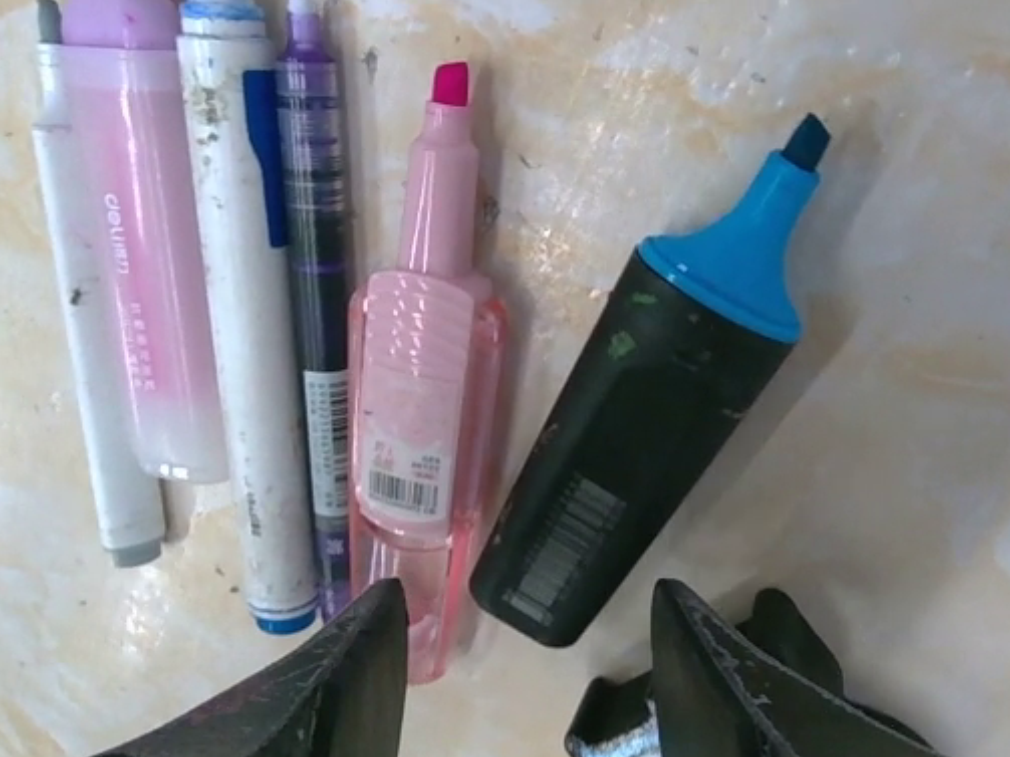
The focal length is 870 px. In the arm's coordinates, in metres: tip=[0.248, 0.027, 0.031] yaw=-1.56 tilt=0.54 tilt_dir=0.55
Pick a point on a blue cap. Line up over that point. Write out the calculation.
Blue cap: pixel (721, 264)
Going straight down, the gripper lands at: (542, 577)
Offset right in the image ≈ 0.028 m
Offset up in the image ≈ 0.057 m
Image right, in the arm's axes = (cos(yaw), sin(yaw)) = (cos(-1.56), sin(-1.56)) = (0.011, -1.000)
Image up, in the arm's axes = (-sin(yaw), cos(yaw)) = (1.000, 0.011)
Move = offset right × image right + offset up × image up = 0.028 × (0.011, -1.000) + 0.057 × (1.000, 0.011) = (0.057, -0.027) m
New position = tip + move = (0.248, 0.027) + (0.057, -0.027) = (0.305, 0.000) m
Length of the move = √(0.057² + (-0.027)²) = 0.063 m
Lined up already (within 0.02 m)? 0.063 ≥ 0.02, so no
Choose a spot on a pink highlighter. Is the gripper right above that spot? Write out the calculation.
Pink highlighter: pixel (426, 324)
Going straight down, the gripper lands at: (542, 577)
Offset right in the image ≈ -0.020 m
Offset up in the image ≈ 0.044 m
Image right, in the arm's axes = (cos(yaw), sin(yaw)) = (cos(-1.56), sin(-1.56)) = (0.011, -1.000)
Image up, in the arm's axes = (-sin(yaw), cos(yaw)) = (1.000, 0.011)
Move = offset right × image right + offset up × image up = -0.020 × (0.011, -1.000) + 0.044 × (1.000, 0.011) = (0.044, 0.020) m
New position = tip + move = (0.248, 0.027) + (0.044, 0.020) = (0.292, 0.047) m
Length of the move = √(0.044² + 0.020²) = 0.048 m
Lined up (within 0.02 m)? 0.048 ≥ 0.02, so no
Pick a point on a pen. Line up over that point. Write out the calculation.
Pen: pixel (225, 49)
Going straight down, the gripper lands at: (542, 577)
Offset right in the image ≈ -0.051 m
Offset up in the image ≈ 0.086 m
Image right, in the arm's axes = (cos(yaw), sin(yaw)) = (cos(-1.56), sin(-1.56)) = (0.011, -1.000)
Image up, in the arm's axes = (-sin(yaw), cos(yaw)) = (1.000, 0.011)
Move = offset right × image right + offset up × image up = -0.051 × (0.011, -1.000) + 0.086 × (1.000, 0.011) = (0.085, 0.052) m
New position = tip + move = (0.248, 0.027) + (0.085, 0.052) = (0.333, 0.079) m
Length of the move = √(0.085² + 0.052²) = 0.100 m
Lined up already (within 0.02 m)? 0.100 ≥ 0.02, so no
